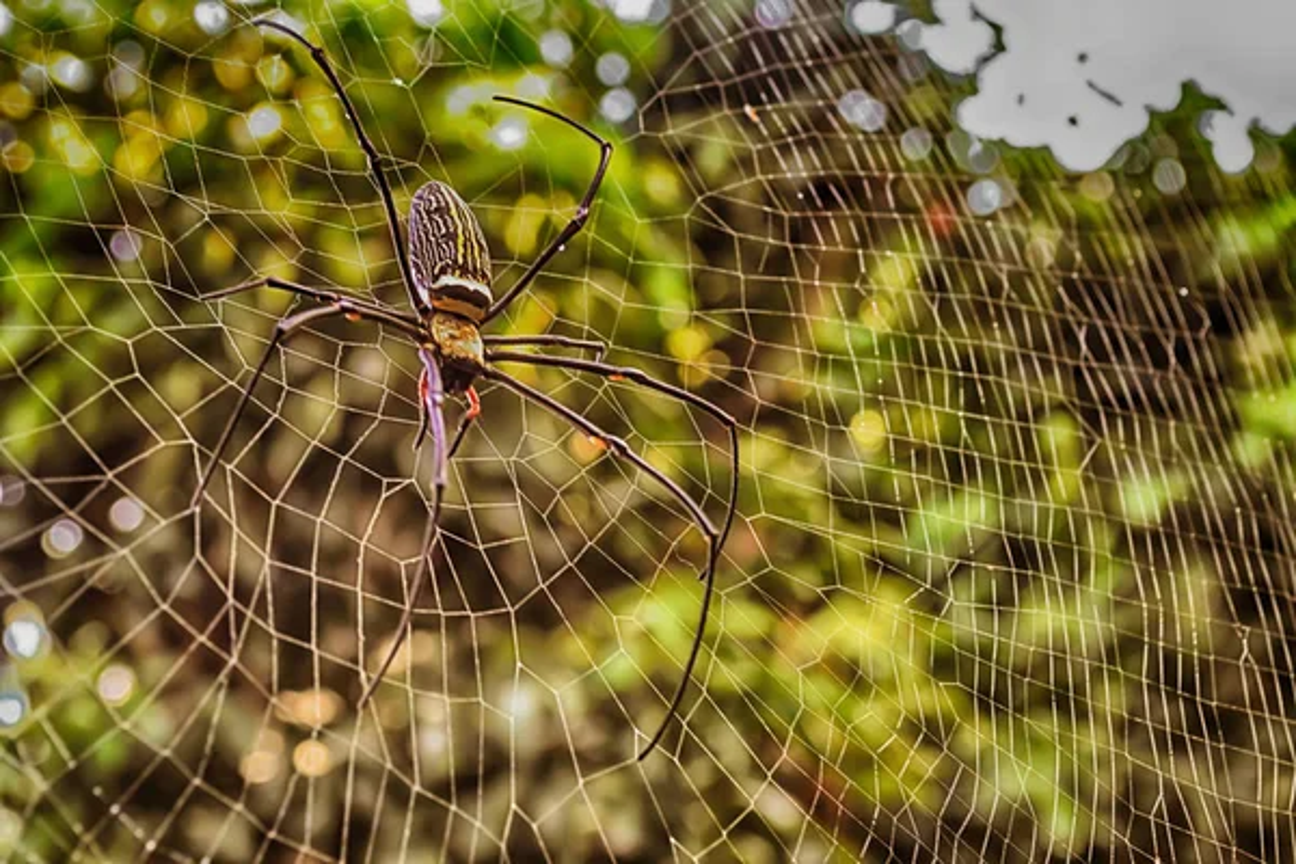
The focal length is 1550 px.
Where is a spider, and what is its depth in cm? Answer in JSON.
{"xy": [469, 355], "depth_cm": 28.0}
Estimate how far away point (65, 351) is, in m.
0.338
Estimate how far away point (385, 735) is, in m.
0.399
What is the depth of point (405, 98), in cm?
39.9
